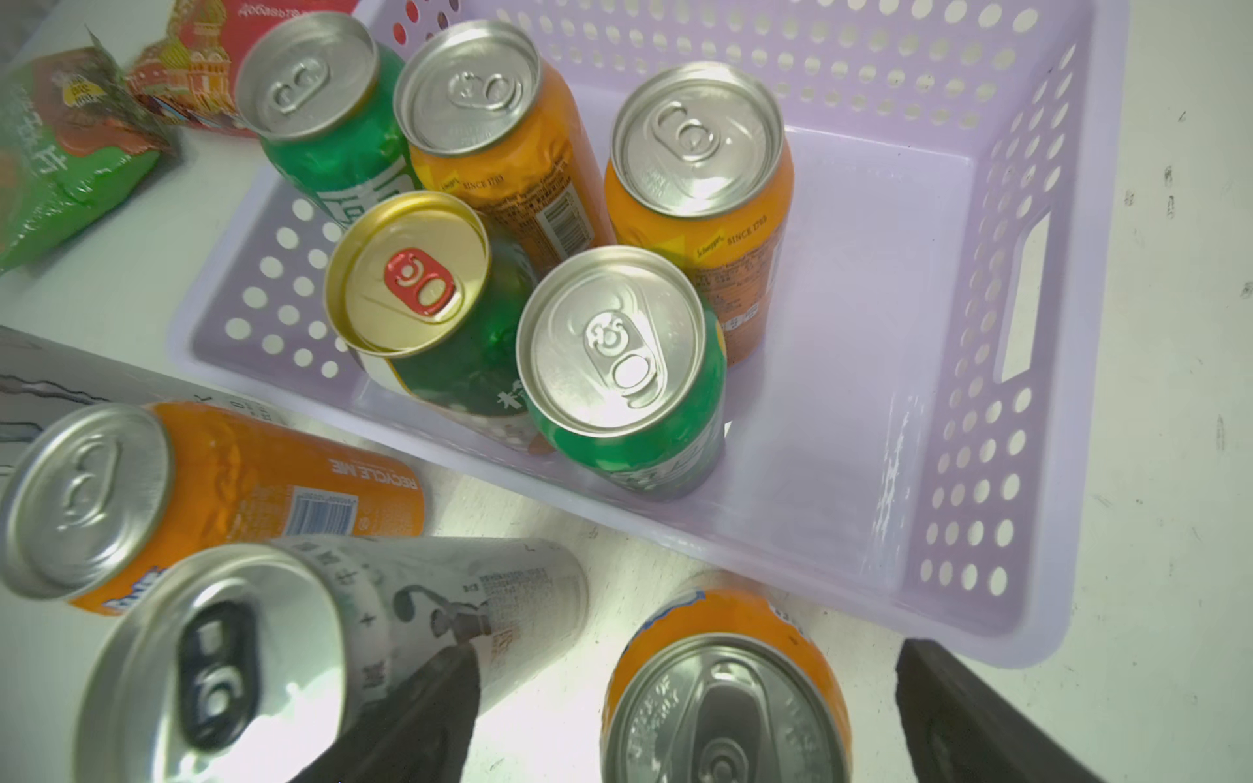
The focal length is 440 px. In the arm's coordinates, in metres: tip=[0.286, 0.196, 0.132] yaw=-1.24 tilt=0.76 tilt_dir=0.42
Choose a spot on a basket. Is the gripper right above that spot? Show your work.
Basket: pixel (889, 496)
Where the gripper would land: (663, 649)
Error right in the picture ≈ 0.102 m
Error up in the picture ≈ 0.047 m
Picture right, in the arm's axes = (cos(yaw), sin(yaw)) = (cos(-1.24), sin(-1.24)) = (0.325, -0.946)
Picture up, in the arm's axes = (-sin(yaw), cos(yaw)) = (0.946, 0.325)
Move = error right × picture right + error up × picture up = 0.102 × (0.325, -0.946) + 0.047 × (0.946, 0.325) = (0.078, -0.081) m
Target = tip + move = (0.286, 0.196) + (0.078, -0.081) = (0.364, 0.115) m
Distance to move = √(0.078² + (-0.081)²) = 0.112 m
Lined up (within 0.02 m)? 0.112 ≥ 0.02, so no
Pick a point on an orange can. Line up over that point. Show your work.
Orange can: pixel (137, 485)
Where the gripper would land: (663, 649)
Error right in the picture ≈ -0.151 m
Error up in the picture ≈ 0.037 m
Picture right, in the arm's axes = (cos(yaw), sin(yaw)) = (cos(-1.24), sin(-1.24)) = (0.325, -0.946)
Picture up, in the arm's axes = (-sin(yaw), cos(yaw)) = (0.946, 0.325)
Move = error right × picture right + error up × picture up = -0.151 × (0.325, -0.946) + 0.037 × (0.946, 0.325) = (-0.014, 0.155) m
Target = tip + move = (0.286, 0.196) + (-0.014, 0.155) = (0.272, 0.351) m
Distance to move = √((-0.014)² + 0.155²) = 0.156 m
Lined up before the move (within 0.02 m)? 0.156 ≥ 0.02, so no
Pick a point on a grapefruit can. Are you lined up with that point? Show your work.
Grapefruit can: pixel (698, 177)
Where the gripper would land: (663, 649)
Error right in the picture ≈ 0.011 m
Error up in the picture ≈ 0.124 m
Picture right, in the arm's axes = (cos(yaw), sin(yaw)) = (cos(-1.24), sin(-1.24)) = (0.325, -0.946)
Picture up, in the arm's axes = (-sin(yaw), cos(yaw)) = (0.946, 0.325)
Move = error right × picture right + error up × picture up = 0.011 × (0.325, -0.946) + 0.124 × (0.946, 0.325) = (0.121, 0.030) m
Target = tip + move = (0.286, 0.196) + (0.121, 0.030) = (0.407, 0.226) m
Distance to move = √(0.121² + 0.030²) = 0.125 m
Lined up (within 0.02 m)? 0.125 ≥ 0.02, so no
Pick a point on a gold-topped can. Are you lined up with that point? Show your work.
Gold-topped can: pixel (428, 273)
Where the gripper would land: (663, 649)
Error right in the picture ≈ -0.074 m
Error up in the picture ≈ 0.098 m
Picture right, in the arm's axes = (cos(yaw), sin(yaw)) = (cos(-1.24), sin(-1.24)) = (0.325, -0.946)
Picture up, in the arm's axes = (-sin(yaw), cos(yaw)) = (0.946, 0.325)
Move = error right × picture right + error up × picture up = -0.074 × (0.325, -0.946) + 0.098 × (0.946, 0.325) = (0.069, 0.102) m
Target = tip + move = (0.286, 0.196) + (0.069, 0.102) = (0.355, 0.298) m
Distance to move = √(0.069² + 0.102²) = 0.123 m
Lined up (within 0.02 m)? 0.123 ≥ 0.02, so no
